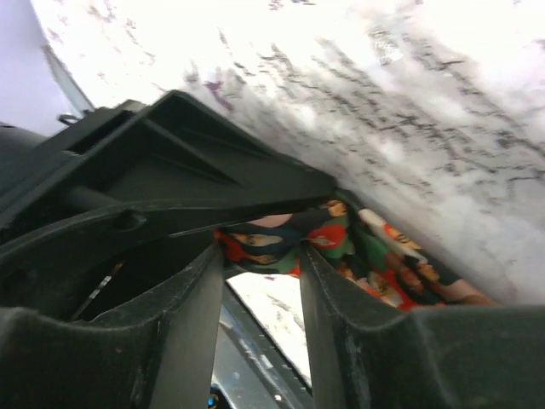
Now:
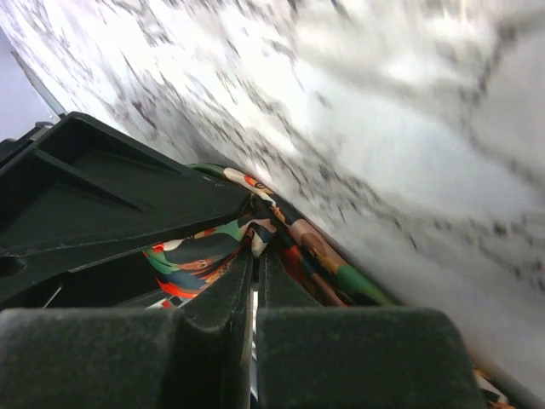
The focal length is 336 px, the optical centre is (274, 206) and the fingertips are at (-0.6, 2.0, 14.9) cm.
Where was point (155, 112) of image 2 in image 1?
[241, 91]
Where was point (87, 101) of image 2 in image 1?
[133, 91]
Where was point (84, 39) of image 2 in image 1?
[164, 17]
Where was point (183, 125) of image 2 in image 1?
[281, 103]
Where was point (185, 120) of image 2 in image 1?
[287, 97]
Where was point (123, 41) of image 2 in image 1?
[227, 12]
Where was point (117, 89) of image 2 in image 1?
[188, 71]
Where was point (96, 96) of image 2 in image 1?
[151, 83]
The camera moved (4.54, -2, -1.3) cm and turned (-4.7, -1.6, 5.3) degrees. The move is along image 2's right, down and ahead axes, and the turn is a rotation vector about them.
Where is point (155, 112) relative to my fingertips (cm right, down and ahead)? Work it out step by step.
In image 1: (241, 91)
Lens distortion: small
With the camera's turn undone = (241, 91) rotated by (4.7, 1.6, -5.3) degrees = (237, 63)
Disparity in x = 237 − 155 = 82 px
Pixels from centre = 237 − 274 = -37 px
Depth = (focal length × move right − pixels from centre × move ahead) ÷ disparity = (336 × 4.54 − (-37) × (-1.3)) ÷ 82 = (1525.44 − 48.1) ÷ 82 = 1477.34 ÷ 82 = 18.0 cm
Right of the camera = (x − centre x) × depth ÷ focal length = (155 − 274) × 18.0 ÷ 336 = -6.4 cm
Down from the camera = (y − centre y) × depth ÷ focal length = (112 − 206) × 18.0 ÷ 336 = -5.0 cm
Offset = (right, down, depth) − fingertips = (-6.4, -5.0, 18.0) − (-0.6, 2.0, 14.9) = (-5.8, -7.0, 3.1) cm
Between the fingers? no
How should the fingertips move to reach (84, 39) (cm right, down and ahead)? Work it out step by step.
In image 1: (164, 17)
Lens distortion: small
With the camera's turn undone = (164, 17) rotated by (4.7, 1.6, -5.3) degrees = (150, -8)
Disparity in x = 150 − 84 = 66 px
Pixels from centre = 150 − 274 = -124 px
Depth = (focal length × move right − pixels from centre × move ahead) ÷ disparity = (336 × 4.54 − (-124) × (-1.3)) ÷ 66 = (1525.44 − 161.2) ÷ 66 = 1364.24 ÷ 66 = 20.7 cm
Right of the camera ≈ -11.9 cm
Down from the camera ≈ -10.4 cm
Offset = (right, down, depth) − fingertips = (-11.9, -10.4, 20.7) − (-0.6, 2.0, 14.9) = (-11.3, -12.4, 5.8) cm
Between the fingers? no
